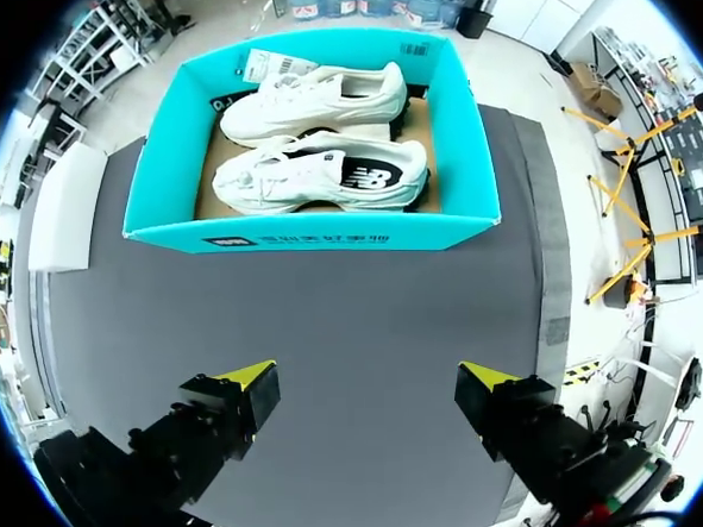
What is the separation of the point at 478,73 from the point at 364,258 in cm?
185.6

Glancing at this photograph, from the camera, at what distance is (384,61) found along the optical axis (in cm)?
28.2

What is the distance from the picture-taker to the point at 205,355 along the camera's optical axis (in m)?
0.338

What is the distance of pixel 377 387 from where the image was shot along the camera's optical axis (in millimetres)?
329

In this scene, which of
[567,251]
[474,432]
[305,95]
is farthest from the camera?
[567,251]

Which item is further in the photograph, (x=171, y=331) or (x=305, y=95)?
(x=171, y=331)

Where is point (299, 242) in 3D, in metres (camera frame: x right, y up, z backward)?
(-0.061, 0.025, -0.288)

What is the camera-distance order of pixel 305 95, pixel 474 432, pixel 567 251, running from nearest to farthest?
pixel 305 95, pixel 474 432, pixel 567 251

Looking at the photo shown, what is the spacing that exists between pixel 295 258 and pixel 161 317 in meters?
0.282

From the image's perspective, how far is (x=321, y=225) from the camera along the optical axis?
0.704ft

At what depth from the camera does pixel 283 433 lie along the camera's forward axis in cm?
32.3

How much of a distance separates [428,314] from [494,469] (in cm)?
36.9

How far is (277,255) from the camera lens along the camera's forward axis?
0.349 m

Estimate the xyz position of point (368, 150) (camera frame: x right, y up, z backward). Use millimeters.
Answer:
(19, 140, -288)

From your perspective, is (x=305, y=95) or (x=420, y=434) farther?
(x=420, y=434)

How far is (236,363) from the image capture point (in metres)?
0.337

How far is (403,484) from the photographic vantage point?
12.07 inches

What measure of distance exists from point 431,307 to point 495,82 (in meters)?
1.872

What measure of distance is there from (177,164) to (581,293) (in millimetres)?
1873

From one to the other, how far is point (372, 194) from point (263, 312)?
0.734 ft

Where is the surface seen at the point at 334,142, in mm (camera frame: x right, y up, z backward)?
(-21, 139, -263)

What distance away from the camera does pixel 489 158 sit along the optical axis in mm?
195

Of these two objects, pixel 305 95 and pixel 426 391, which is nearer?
pixel 305 95
